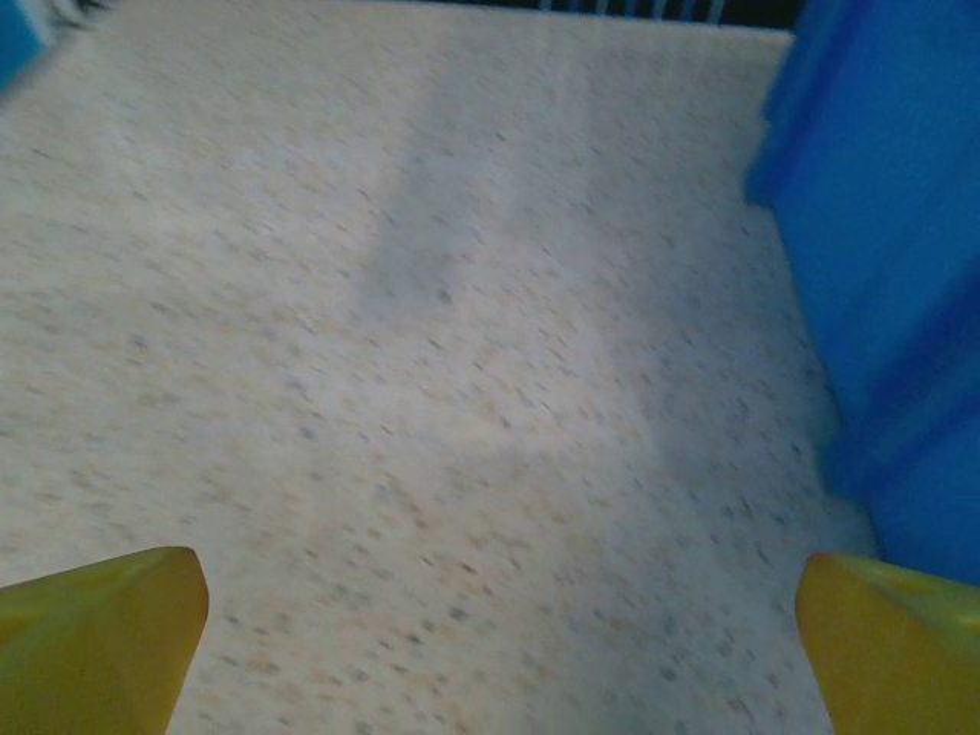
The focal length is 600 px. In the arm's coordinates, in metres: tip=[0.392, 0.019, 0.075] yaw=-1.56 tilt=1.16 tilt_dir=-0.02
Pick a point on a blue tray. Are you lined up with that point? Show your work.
Blue tray: pixel (896, 276)
Going straight down, the gripper lands at: (482, 676)
Gap right in the picture: about 0.111 m
Gap up in the picture: about 0.091 m
Picture right, in the arm's axes = (cos(yaw), sin(yaw)) = (cos(-1.56), sin(-1.56)) = (0.011, -1.000)
Picture up, in the arm's axes = (-sin(yaw), cos(yaw)) = (1.000, 0.011)
Move = gap right * picture right + gap up * picture up = 0.111 * (0.011, -1.000) + 0.091 * (1.000, 0.011) = (0.092, -0.110) m
Target = tip + move = (0.392, 0.019) + (0.092, -0.110) = (0.484, -0.091) m
Length of the move = sqrt(0.092^2 + (-0.110)^2) = 0.143 m
Lined up (within 0.02 m)? 0.143 >= 0.02, so no
